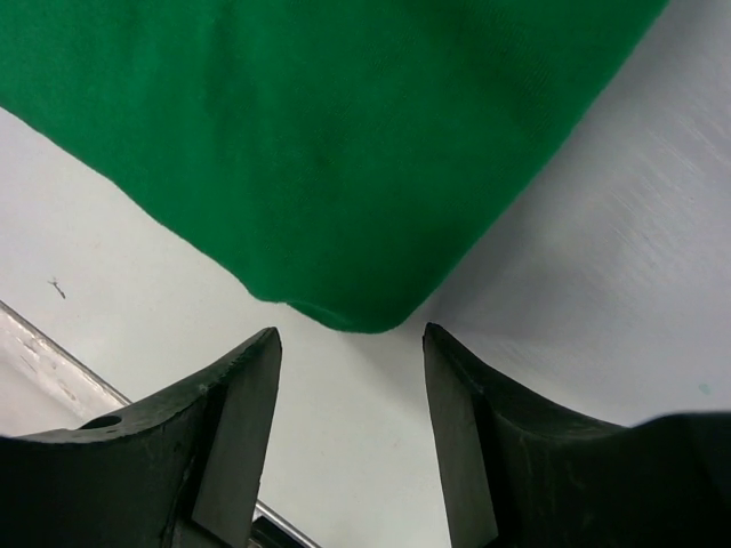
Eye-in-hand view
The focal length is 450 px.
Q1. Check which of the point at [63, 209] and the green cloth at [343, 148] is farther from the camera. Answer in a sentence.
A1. Ranking the point at [63, 209] and the green cloth at [343, 148] by depth, the farther comes out as the point at [63, 209].

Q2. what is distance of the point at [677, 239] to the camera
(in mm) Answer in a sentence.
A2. The distance from the camera to the point at [677, 239] is 106 millimetres.

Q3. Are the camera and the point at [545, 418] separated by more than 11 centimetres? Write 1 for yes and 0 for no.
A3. 0

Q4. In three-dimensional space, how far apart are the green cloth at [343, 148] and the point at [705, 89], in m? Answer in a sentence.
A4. The distance separating the green cloth at [343, 148] and the point at [705, 89] is roughly 0.08 metres.

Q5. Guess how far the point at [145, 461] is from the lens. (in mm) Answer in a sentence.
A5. The range from the camera to the point at [145, 461] is 62 millimetres.

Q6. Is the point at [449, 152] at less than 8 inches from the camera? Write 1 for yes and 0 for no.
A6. 1

